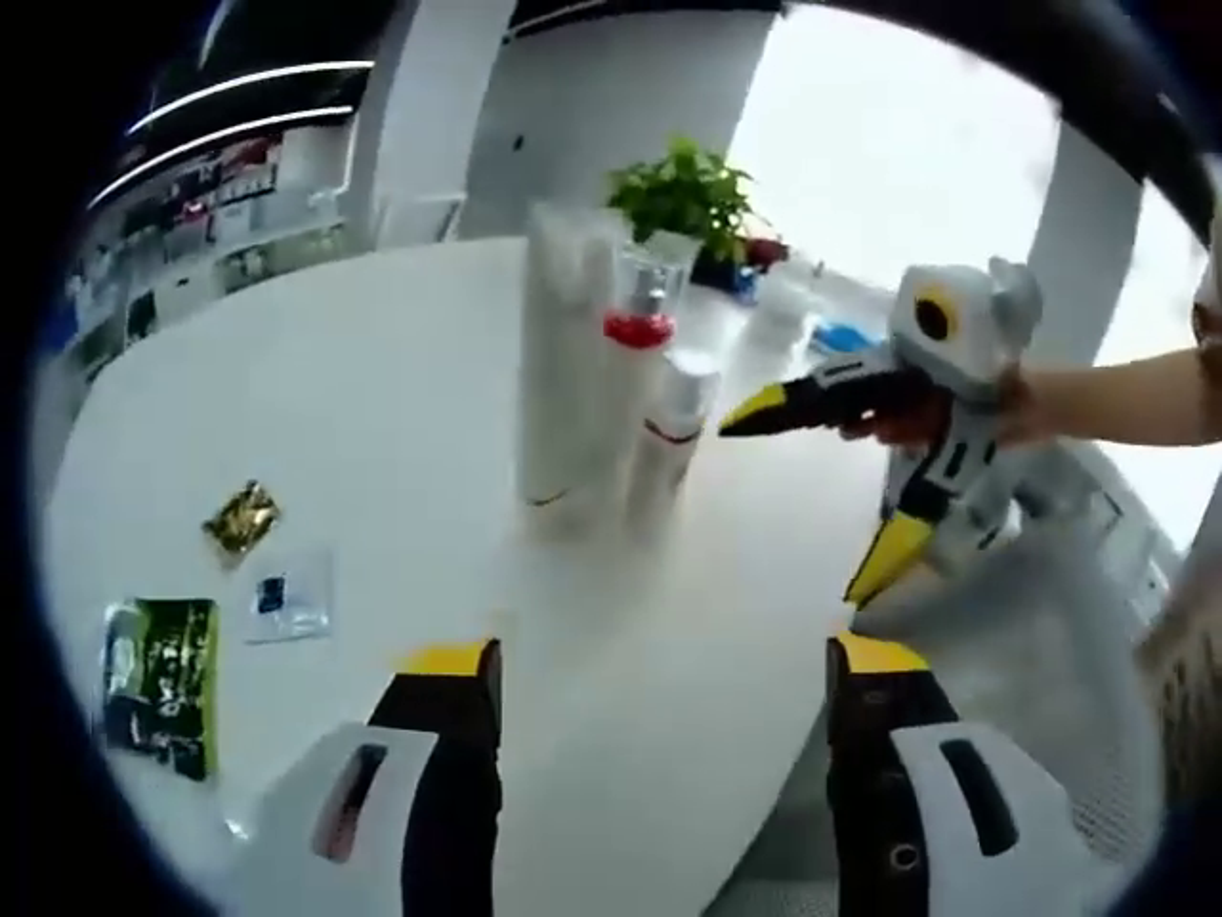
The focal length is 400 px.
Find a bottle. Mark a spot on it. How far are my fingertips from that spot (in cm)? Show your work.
Where the fingertips would meet: at (642, 625), depth ≈ 12.4 cm
Bottle: at (669, 438), depth ≈ 21.6 cm
Forward = object depth - fingertip depth = 21.6 - 12.4 = 9.2 cm
Right of the fingertips ≈ 1.3 cm
Down from the fingertips ≈ -6.7 cm
Total distance = √(forward² + right² + down²) = √(9.2² + 1.3² + (-6.7)²) = 11.5 cm
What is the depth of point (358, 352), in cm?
36.5
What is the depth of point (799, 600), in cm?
25.6
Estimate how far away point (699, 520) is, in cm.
29.7
